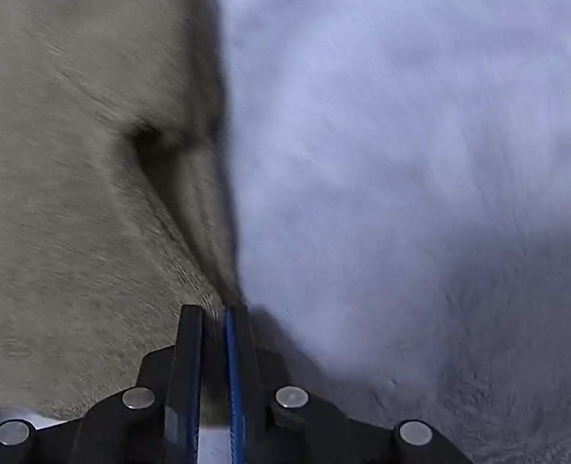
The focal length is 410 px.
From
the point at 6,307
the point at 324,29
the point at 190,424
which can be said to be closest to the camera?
the point at 190,424

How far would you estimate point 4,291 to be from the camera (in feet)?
0.50

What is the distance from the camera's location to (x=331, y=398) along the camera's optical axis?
0.12 m

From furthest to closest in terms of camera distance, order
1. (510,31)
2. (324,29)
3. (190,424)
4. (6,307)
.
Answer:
(6,307), (324,29), (510,31), (190,424)

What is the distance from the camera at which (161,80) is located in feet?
0.43

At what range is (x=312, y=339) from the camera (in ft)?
0.40

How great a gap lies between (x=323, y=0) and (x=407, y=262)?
0.09 meters

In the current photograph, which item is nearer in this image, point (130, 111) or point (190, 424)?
point (190, 424)

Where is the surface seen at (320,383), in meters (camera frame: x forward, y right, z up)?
(0.118, 0.012, -0.046)

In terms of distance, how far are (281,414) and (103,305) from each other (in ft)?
0.30

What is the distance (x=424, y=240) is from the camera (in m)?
0.11

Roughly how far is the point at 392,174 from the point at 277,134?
40mm

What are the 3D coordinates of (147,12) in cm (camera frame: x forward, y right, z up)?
(13.0, -4.9, 8.2)

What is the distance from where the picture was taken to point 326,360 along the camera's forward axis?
0.388 feet

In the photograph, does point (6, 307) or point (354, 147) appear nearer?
point (354, 147)

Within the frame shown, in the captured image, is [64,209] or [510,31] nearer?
[510,31]

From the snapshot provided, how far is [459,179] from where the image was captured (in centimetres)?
10.9

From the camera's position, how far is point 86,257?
139 millimetres

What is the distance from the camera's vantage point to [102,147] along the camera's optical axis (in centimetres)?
13.7

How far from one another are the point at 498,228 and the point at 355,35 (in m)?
0.07

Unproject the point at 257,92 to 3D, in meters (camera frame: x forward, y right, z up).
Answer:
(0.136, -0.009, 0.048)

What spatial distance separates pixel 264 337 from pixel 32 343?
0.342ft

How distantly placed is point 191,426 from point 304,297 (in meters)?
0.06
